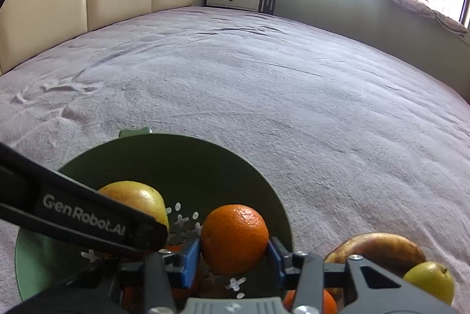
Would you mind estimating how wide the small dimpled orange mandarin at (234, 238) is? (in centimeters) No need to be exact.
4 cm.
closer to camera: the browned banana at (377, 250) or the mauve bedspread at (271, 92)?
The browned banana.
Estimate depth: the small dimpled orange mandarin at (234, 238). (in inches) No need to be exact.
5 in.
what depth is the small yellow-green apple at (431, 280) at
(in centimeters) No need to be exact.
15 cm.
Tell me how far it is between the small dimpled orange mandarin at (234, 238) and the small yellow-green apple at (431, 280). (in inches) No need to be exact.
7 in.
